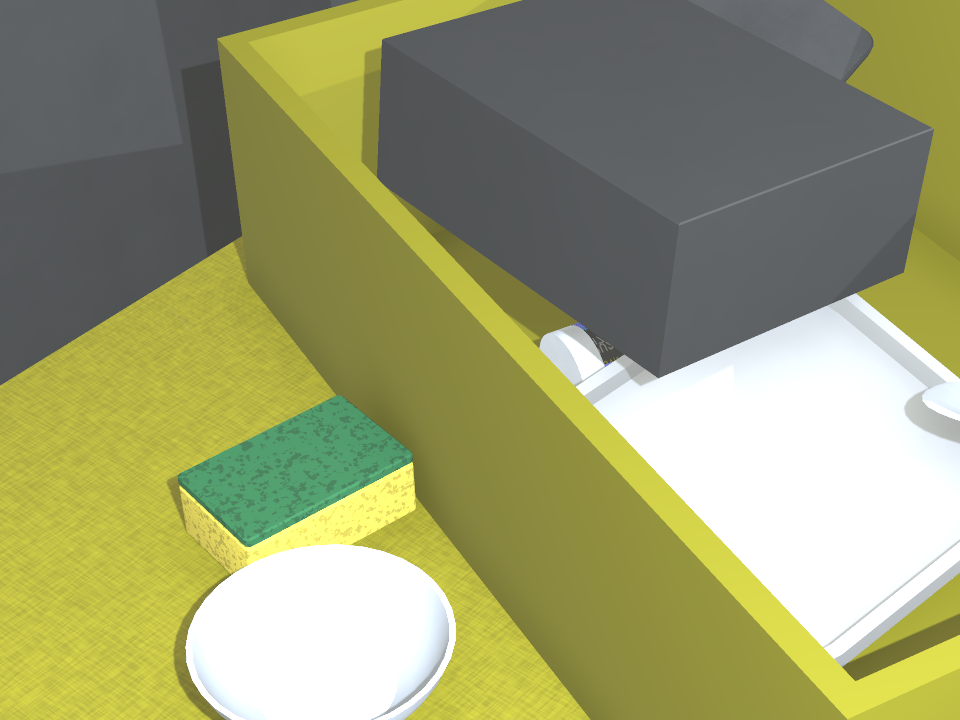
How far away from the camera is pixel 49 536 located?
3.482 feet

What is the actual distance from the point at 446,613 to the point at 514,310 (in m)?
0.299

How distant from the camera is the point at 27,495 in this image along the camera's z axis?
108.9cm

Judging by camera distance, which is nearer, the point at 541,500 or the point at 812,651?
the point at 812,651

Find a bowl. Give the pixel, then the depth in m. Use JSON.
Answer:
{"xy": [321, 637], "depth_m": 0.988}

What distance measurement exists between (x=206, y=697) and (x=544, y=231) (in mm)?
296

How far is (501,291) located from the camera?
122.2 centimetres

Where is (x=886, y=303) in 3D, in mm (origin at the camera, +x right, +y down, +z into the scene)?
(243, -34, 1198)

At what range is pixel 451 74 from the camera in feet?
3.481

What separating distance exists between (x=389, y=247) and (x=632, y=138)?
13.6cm

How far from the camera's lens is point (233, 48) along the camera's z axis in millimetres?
1131

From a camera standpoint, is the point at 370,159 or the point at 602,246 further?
the point at 370,159

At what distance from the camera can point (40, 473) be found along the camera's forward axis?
110.3 centimetres

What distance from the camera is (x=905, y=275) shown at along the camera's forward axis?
1220mm

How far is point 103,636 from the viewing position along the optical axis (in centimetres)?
100.0

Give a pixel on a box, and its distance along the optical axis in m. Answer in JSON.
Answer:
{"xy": [650, 168], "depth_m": 0.988}

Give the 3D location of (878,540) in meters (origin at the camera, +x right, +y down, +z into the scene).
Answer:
(0.199, 0.090, 1.001)

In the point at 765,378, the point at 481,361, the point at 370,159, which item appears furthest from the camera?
the point at 370,159

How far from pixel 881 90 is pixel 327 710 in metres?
0.552
